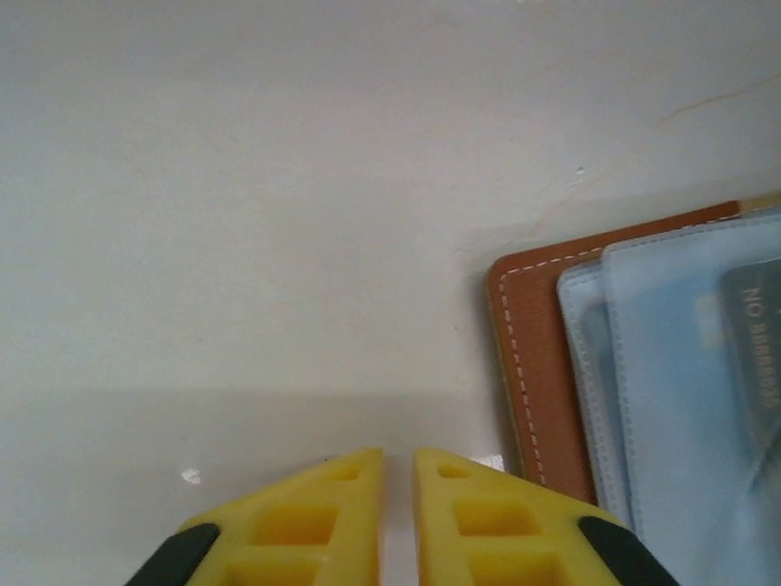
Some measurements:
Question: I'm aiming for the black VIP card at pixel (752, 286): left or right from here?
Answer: Right

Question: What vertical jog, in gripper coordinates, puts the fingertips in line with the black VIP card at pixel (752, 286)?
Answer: 1.2 in up

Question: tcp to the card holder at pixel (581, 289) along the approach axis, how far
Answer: 0.7 in

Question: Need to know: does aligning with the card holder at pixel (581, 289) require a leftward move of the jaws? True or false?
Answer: False

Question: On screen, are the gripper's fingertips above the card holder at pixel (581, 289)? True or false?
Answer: False

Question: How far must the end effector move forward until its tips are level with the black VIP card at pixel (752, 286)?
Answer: 0.7 in

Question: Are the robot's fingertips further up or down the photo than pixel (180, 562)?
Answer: Up

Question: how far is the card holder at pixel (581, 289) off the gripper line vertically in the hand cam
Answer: 1.2 in up

